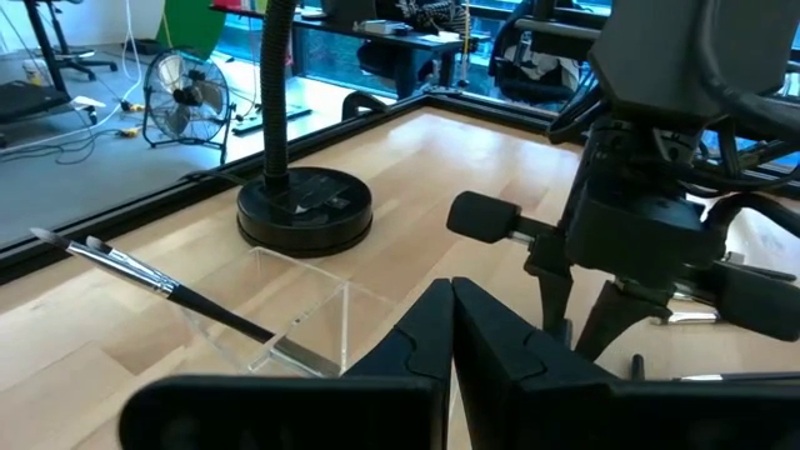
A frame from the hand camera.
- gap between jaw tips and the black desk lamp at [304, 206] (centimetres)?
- It measures 27cm.
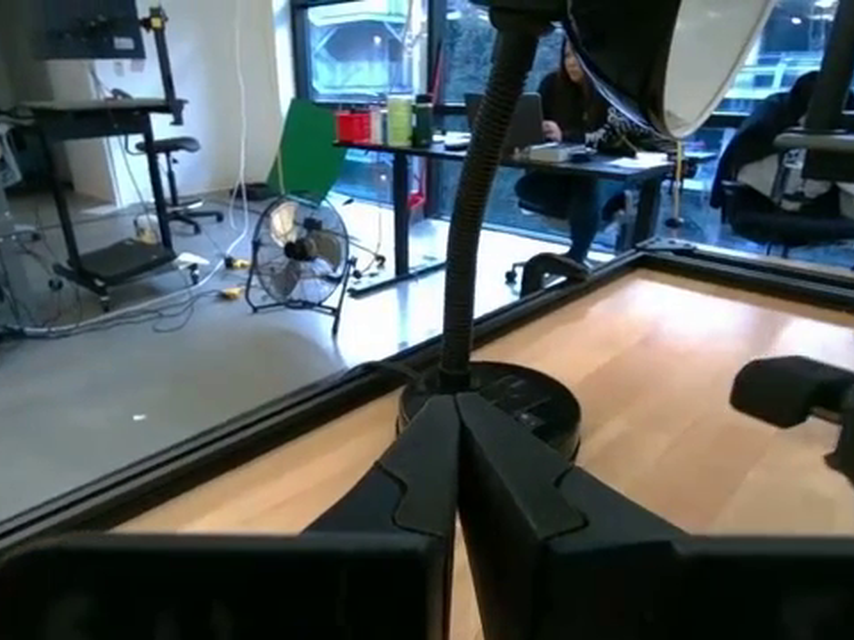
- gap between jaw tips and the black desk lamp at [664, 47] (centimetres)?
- It measures 23cm.
